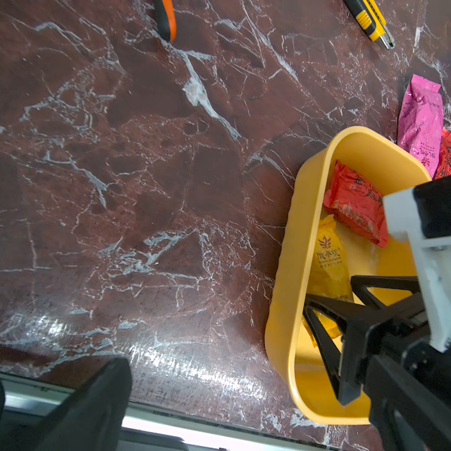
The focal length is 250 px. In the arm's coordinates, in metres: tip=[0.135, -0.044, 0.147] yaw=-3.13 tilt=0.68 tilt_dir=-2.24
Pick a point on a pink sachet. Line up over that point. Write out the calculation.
Pink sachet: pixel (420, 119)
Spot straight below the gripper: (174, 292)
Gap right in the picture ≈ 0.311 m
Gap up in the picture ≈ 0.189 m
Picture right, in the arm's axes = (cos(yaw), sin(yaw)) = (cos(-3.13), sin(-3.13)) = (-1.000, -0.012)
Picture up, in the arm's axes = (-sin(yaw), cos(yaw)) = (0.012, -1.000)
Move = gap right × picture right + gap up × picture up = 0.311 × (-1.000, -0.012) + 0.189 × (0.012, -1.000) = (-0.309, -0.193) m
Goal = tip + move = (0.135, -0.044) + (-0.309, -0.193) = (-0.174, -0.237) m
Length of the move = √((-0.309)² + (-0.193)²) = 0.364 m
Lined up to begin with (within 0.02 m)? 0.364 ≥ 0.02, so no
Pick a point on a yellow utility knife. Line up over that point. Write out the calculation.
Yellow utility knife: pixel (373, 22)
Spot straight below the gripper: (174, 292)
Gap right in the picture ≈ 0.244 m
Gap up in the picture ≈ 0.302 m
Picture right, in the arm's axes = (cos(yaw), sin(yaw)) = (cos(-3.13), sin(-3.13)) = (-1.000, -0.012)
Picture up, in the arm's axes = (-sin(yaw), cos(yaw)) = (0.012, -1.000)
Move = gap right × picture right + gap up × picture up = 0.244 × (-1.000, -0.012) + 0.302 × (0.012, -1.000) = (-0.240, -0.305) m
Goal = tip + move = (0.135, -0.044) + (-0.240, -0.305) = (-0.105, -0.349) m
Length of the move = √((-0.240)² + (-0.305)²) = 0.388 m
Lined up to begin with (within 0.02 m)? 0.388 ≥ 0.02, so no
